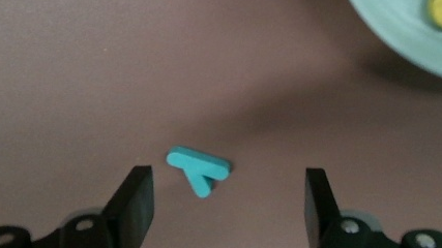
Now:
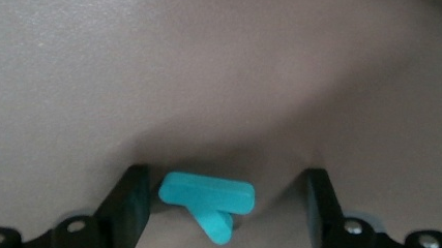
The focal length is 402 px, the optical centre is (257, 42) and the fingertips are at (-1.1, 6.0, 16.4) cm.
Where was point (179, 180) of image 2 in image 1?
[180, 152]
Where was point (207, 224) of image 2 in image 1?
[194, 183]
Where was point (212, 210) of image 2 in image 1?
[199, 174]
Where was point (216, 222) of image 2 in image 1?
[201, 183]
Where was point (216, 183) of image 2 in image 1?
[205, 157]
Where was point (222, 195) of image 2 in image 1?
[208, 166]
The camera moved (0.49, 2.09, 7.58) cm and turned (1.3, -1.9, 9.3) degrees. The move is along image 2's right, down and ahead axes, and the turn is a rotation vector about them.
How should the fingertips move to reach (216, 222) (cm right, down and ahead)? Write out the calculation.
Match in image 1: (201, 183)
Lens distortion: small
With the camera's turn undone = (201, 183) rotated by (-1.3, 1.9, -9.3) degrees = (238, 199)
Shift in y = 199 - 222 = -23 px
Pixels from centre = 199 - 42 = 157 px
Depth = (focal length · move down - pixels from centre · move ahead) / shift = (402 · 2.09 - 157 · 7.58) / (-23) = (840.18 - 1190.06) / (-23) = -349.88 / (-23) = 15.2 cm
Right of the camera = (x - centre x) · depth / focal length = (216 - 257) · 15.2 / 402 = -1.6 cm
Down from the camera = (y - centre y) · depth / focal length = (222 - 42) · 15.2 / 402 = 6.8 cm
Offset = (right, down, depth) - fingertips = (-1.6, 6.8, 15.2) - (-1.1, 6.0, 16.4) = (-0.5, 0.8, -1.2) cm
Between the fingers? yes
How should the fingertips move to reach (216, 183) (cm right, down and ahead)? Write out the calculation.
Match in image 1: (205, 157)
Lens distortion: small
With the camera's turn undone = (205, 157) rotated by (-1.3, 1.9, -9.3) degrees = (238, 172)
Shift in x = 238 - 216 = 22 px
Pixels from centre = 238 - 257 = -19 px
Depth = (focal length · move right - pixels from centre · move ahead) / shift = (402 · 0.49 - (-19) · 7.58) / 22 = (196.98 - (-144.02)) / 22 = 341 / 22 = 15.5 cm
Right of the camera = (x - centre x) · depth / focal length = (216 - 257) · 15.5 / 402 = -1.6 cm
Down from the camera = (y - centre y) · depth / focal length = (183 - 42) · 15.5 / 402 = 5.4 cm
Offset = (right, down, depth) - fingertips = (-1.6, 5.4, 15.5) - (-1.1, 6.0, 16.4) = (-0.5, -0.6, -0.9) cm
Between the fingers? yes
